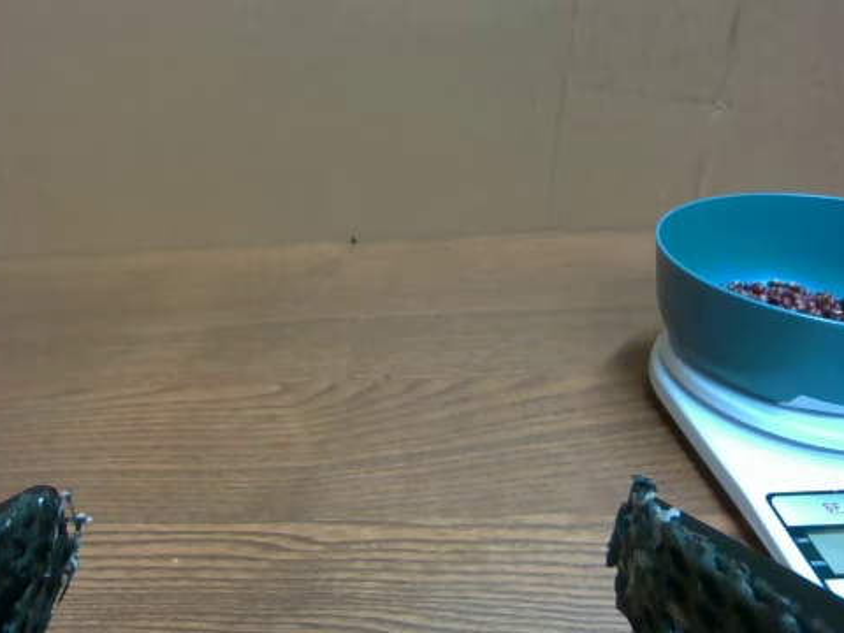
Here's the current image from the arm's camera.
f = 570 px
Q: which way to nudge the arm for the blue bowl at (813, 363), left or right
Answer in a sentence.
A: For alignment with the blue bowl, the direction of travel is right.
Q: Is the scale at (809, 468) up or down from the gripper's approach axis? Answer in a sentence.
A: In the tool frame, the vertical direction toward the scale at (809, 468) is down.
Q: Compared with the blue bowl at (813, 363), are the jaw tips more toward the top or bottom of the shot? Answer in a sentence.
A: The jaw tips are closer to the bottom edge than the blue bowl at (813, 363).
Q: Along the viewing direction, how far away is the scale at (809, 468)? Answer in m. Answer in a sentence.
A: The distance from the camera to the scale is 0.277 m.
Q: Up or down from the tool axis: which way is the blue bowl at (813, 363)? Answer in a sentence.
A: To aim directly at the blue bowl at (813, 363), the end effector must shift, in its own frame, down.
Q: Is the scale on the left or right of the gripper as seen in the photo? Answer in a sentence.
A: Measured against the claw, the scale lies right.
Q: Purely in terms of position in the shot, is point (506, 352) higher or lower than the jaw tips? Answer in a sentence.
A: Point (506, 352) is higher in the shot.
